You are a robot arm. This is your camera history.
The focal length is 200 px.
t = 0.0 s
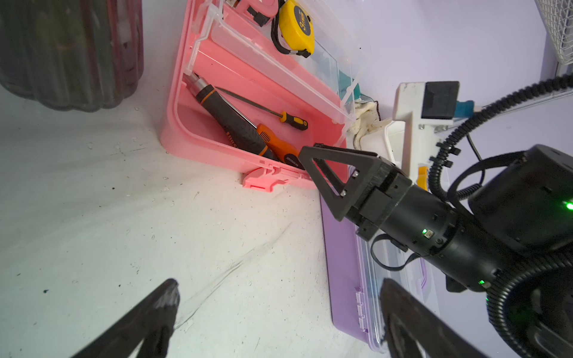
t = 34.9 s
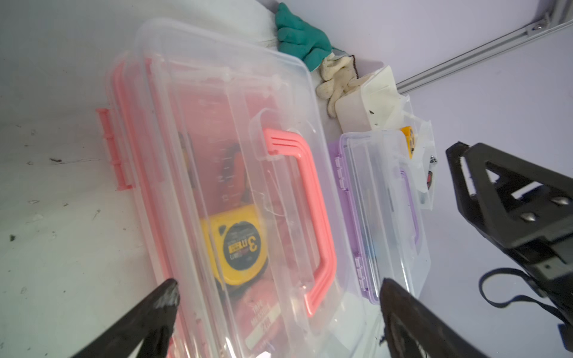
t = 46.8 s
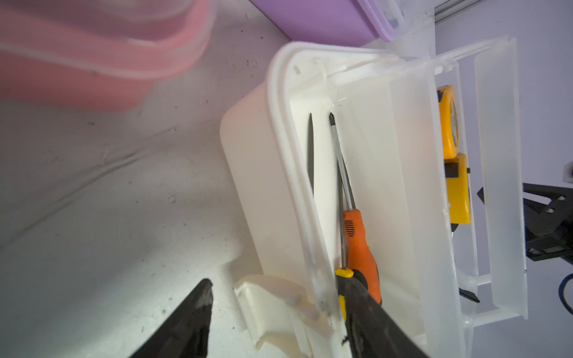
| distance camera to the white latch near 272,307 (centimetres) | 11.6 |
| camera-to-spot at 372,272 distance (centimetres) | 20.6 |
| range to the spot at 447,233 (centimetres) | 15.0 |
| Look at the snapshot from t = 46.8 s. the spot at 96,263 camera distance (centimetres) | 9.6 |
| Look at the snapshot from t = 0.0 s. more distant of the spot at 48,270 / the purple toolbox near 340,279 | purple toolbox near 340,279 |
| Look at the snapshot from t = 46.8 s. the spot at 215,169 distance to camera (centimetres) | 13.4 |
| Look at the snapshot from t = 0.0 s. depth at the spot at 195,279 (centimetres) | 21.4 |
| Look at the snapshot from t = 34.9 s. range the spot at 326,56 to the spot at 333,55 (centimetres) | 2.7 |
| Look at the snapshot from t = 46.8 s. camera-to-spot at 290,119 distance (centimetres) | 9.0 |
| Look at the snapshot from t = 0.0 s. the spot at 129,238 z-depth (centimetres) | 18.4 |
